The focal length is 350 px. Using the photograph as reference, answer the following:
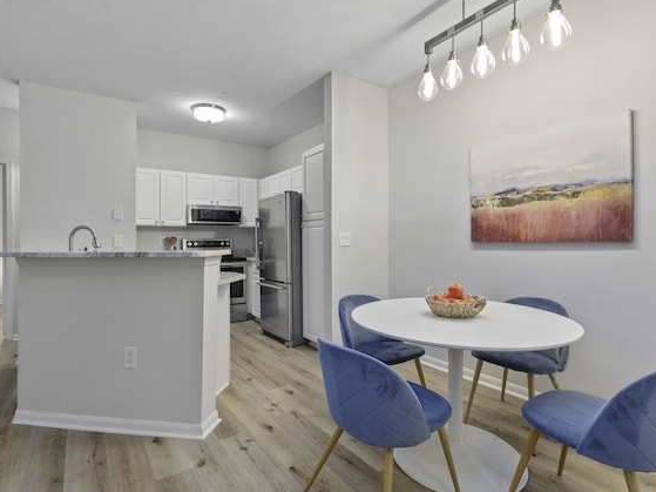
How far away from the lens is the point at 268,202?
416 cm

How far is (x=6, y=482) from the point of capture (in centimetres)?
162

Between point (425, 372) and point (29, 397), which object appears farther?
point (425, 372)

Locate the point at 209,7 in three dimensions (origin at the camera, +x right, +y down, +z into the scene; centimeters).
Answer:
(-76, -153, 223)

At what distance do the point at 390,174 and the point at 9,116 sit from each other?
4305 millimetres

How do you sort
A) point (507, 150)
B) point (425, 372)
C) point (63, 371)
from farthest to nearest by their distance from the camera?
point (425, 372)
point (507, 150)
point (63, 371)

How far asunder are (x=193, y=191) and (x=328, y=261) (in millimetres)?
2650

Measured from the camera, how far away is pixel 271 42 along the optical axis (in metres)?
2.64

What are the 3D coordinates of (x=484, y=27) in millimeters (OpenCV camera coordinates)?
(1125, -1573, 2483)

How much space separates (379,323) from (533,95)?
199 cm

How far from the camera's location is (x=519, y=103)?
2.45 m

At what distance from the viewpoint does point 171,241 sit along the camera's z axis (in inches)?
182

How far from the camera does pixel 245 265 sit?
16.6 feet

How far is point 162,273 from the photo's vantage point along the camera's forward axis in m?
2.03

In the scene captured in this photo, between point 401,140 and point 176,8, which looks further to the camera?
point 401,140

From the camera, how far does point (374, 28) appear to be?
2474mm

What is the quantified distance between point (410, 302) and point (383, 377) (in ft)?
3.22

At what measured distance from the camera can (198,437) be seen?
1.97 m

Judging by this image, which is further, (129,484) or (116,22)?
(116,22)

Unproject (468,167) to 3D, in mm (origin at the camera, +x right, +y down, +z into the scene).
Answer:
(1128, -630, 2763)

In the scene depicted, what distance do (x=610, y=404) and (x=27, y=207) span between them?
14.3 ft

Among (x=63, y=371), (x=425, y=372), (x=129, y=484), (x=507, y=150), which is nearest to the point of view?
(x=129, y=484)

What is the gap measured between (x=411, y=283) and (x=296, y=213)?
4.81ft
